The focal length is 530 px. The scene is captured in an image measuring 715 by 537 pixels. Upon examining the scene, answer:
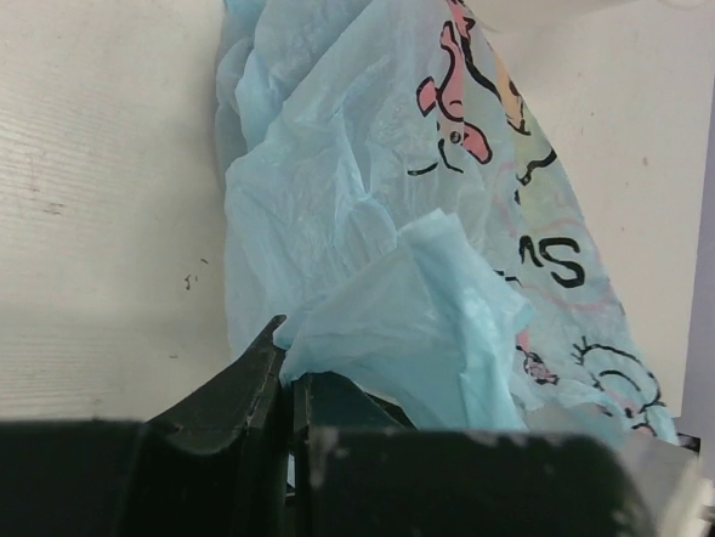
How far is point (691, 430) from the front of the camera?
0.796m

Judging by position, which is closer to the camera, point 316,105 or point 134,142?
point 316,105

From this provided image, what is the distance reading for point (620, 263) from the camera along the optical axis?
643 millimetres

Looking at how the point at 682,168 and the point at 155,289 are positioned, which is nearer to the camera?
the point at 155,289

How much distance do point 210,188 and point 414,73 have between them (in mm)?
140

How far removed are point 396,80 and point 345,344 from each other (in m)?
0.164

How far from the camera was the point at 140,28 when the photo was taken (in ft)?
0.923

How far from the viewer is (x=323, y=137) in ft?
0.696

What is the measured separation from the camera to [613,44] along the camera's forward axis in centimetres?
60.7

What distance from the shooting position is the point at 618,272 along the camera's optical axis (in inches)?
25.11

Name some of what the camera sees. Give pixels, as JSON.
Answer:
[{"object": "film", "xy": [385, 216]}]

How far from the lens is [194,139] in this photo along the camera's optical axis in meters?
0.305

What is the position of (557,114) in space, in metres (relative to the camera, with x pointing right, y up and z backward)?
(0.200, 0.154, -0.544)

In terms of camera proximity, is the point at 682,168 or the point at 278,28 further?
the point at 682,168

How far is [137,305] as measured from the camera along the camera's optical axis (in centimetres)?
28.8

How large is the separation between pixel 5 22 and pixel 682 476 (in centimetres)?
34.5

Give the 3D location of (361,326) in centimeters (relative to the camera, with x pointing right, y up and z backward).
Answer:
(0.1, -1.2, -11.1)

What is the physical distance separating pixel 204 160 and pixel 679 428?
810 mm
